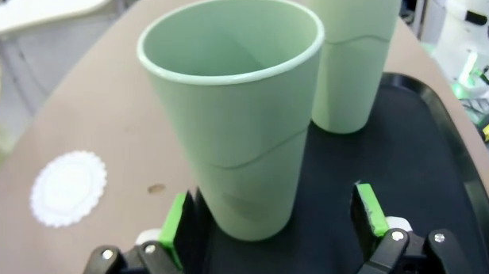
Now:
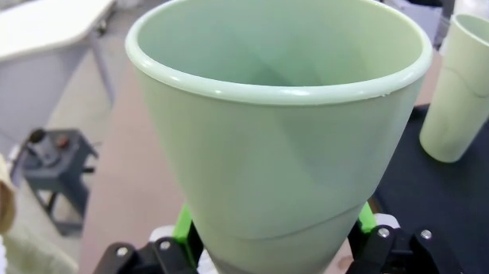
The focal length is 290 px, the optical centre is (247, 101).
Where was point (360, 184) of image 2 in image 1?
on the gripper
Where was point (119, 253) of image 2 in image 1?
on the gripper
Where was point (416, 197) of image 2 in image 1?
hidden
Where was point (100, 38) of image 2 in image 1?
hidden
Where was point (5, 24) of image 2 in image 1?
out of view
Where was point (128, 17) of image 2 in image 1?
out of view
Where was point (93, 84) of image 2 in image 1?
hidden
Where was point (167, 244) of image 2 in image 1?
on the gripper
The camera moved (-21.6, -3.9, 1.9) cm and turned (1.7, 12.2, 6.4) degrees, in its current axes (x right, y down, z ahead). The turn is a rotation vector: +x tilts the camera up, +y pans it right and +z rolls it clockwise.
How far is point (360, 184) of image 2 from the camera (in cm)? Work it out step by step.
Match in image 1: it moves with the camera, so can't triangulate
Depth: about 6.8 cm
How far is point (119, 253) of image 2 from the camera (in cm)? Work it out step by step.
Match in image 1: it moves with the camera, so can't triangulate
Depth: about 8.4 cm
